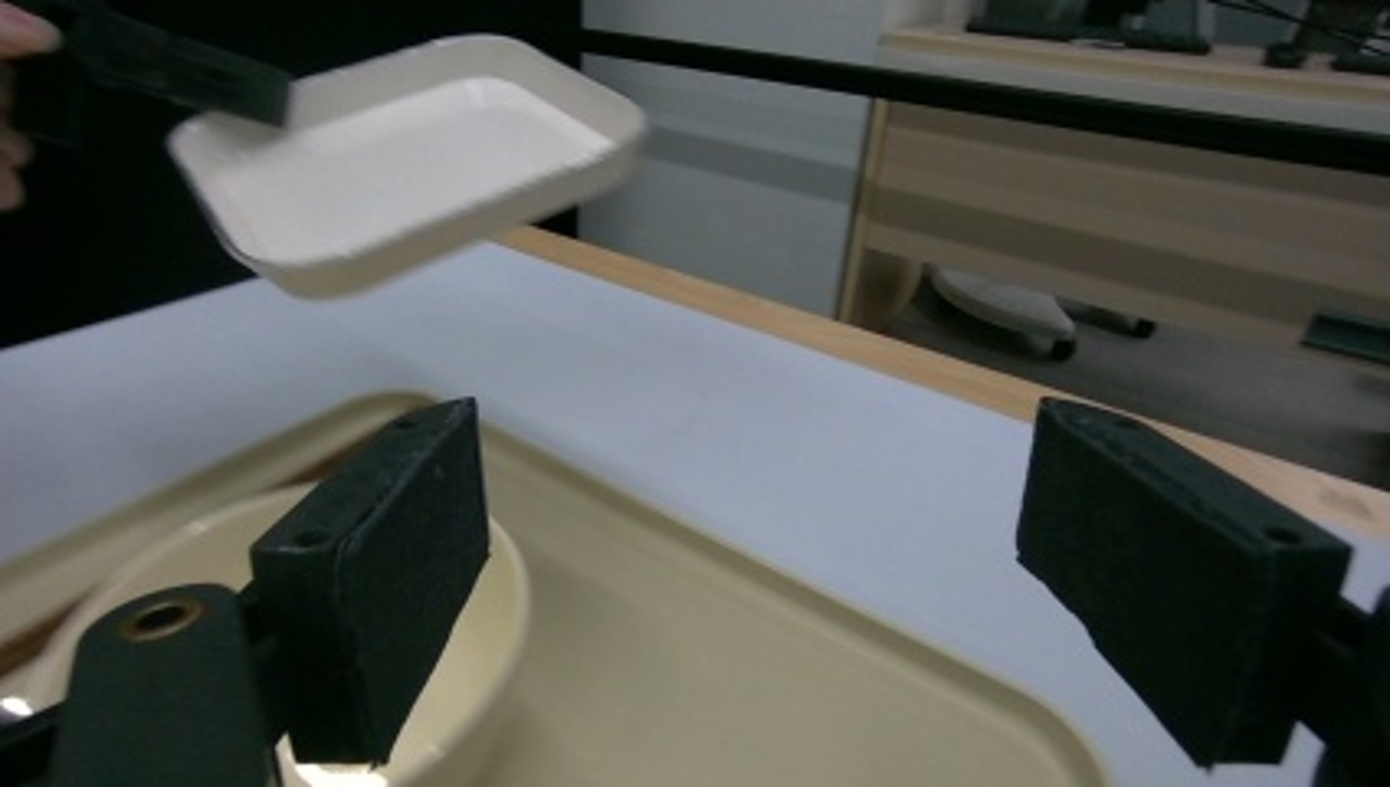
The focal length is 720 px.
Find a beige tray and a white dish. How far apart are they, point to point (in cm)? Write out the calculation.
Beige tray: at (706, 680), depth ≈ 26.2 cm
White dish: at (447, 139), depth ≈ 31.3 cm
Offset across the image ≈ 24.5 cm
Depth offset = 31.3 - 26.2 = 5.1 cm
Total distance = √(offset across the image² + depth offset²) = √(24.5² + 5.1²) = 25.0 cm
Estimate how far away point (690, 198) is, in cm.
167.5
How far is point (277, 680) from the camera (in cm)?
6.1
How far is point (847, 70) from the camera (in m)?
1.081
